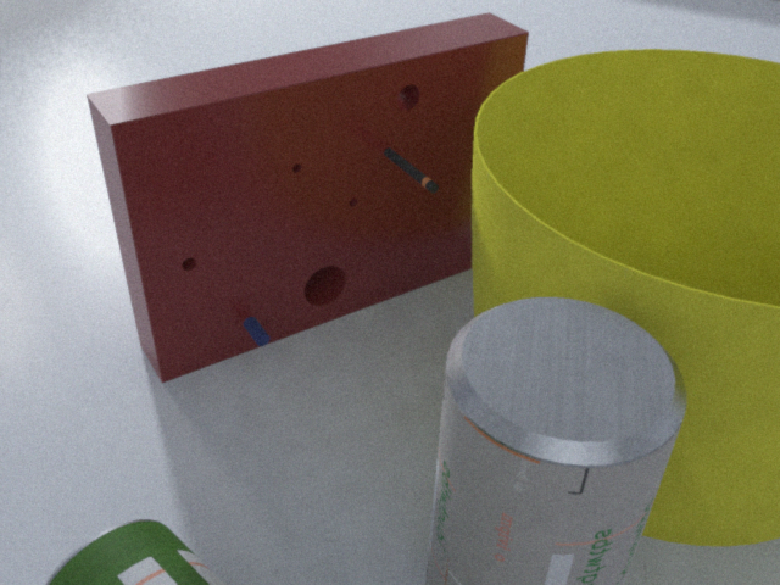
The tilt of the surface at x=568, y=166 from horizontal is 84 degrees.
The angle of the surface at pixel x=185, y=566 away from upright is 49 degrees.
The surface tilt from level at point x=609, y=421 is 0 degrees.
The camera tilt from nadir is 52 degrees.
